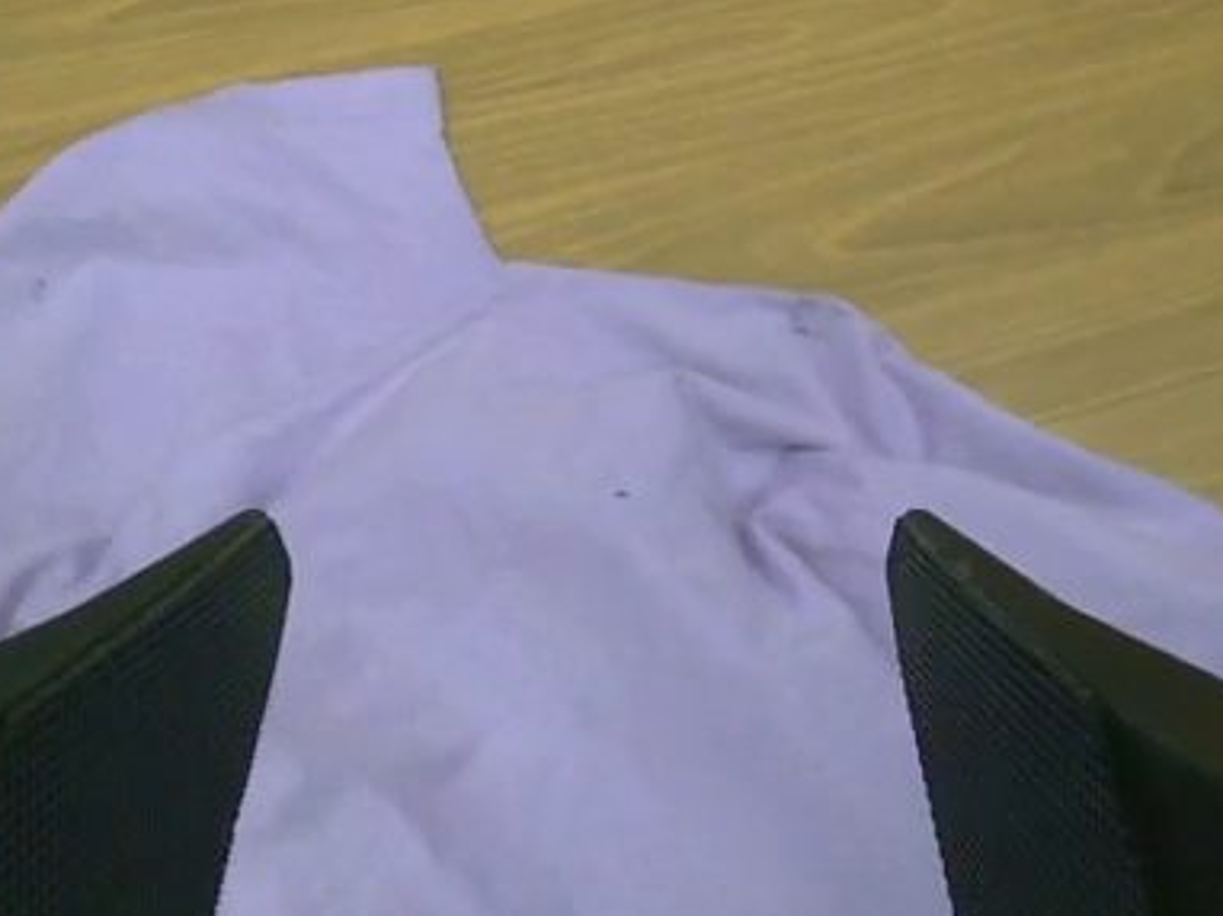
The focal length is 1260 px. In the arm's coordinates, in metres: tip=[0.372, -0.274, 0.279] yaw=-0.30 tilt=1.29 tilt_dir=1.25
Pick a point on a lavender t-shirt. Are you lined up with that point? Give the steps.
Lavender t-shirt: at (584, 869)
Spot straight below the gripper: (532, 786)
Offset right in the picture ≈ 0.016 m
Offset up in the picture ≈ -0.024 m
Picture right, in the arm's axes = (cos(yaw), sin(yaw)) = (cos(-0.30), sin(-0.30)) = (0.955, -0.296)
Picture up, in the arm's axes = (-sin(yaw), cos(yaw)) = (0.296, 0.955)
Move = offset right × picture right + offset up × picture up = 0.016 × (0.955, -0.296) + (-0.024) × (0.296, 0.955) = (0.008, -0.028) m
Goal = tip + move = (0.372, -0.274) + (0.008, -0.028) = (0.380, -0.302) m
Distance to move = √(0.008² + (-0.028)²) = 0.029 m
Lined up (within 0.02 m)? 0.029 ≥ 0.02, so no
